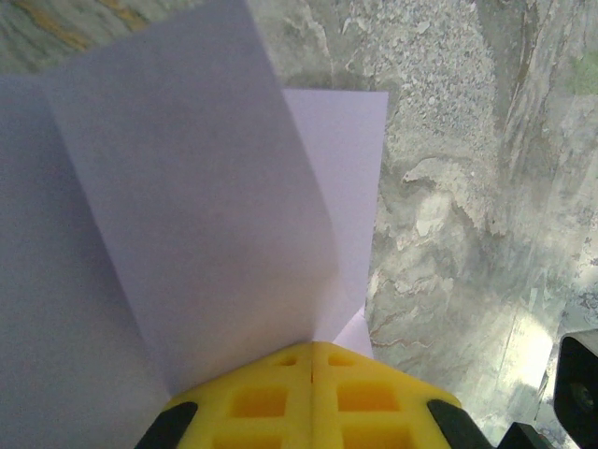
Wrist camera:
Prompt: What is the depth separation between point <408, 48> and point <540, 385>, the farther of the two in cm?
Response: Looks like 42.3 cm.

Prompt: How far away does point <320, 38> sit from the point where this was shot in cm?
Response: About 7.2 cm from the camera.

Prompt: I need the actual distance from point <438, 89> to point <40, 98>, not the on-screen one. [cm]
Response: Best guess: 10.0 cm.

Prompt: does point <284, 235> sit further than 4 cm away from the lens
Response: Yep

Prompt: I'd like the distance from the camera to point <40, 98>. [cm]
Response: It's 4.3 cm away.

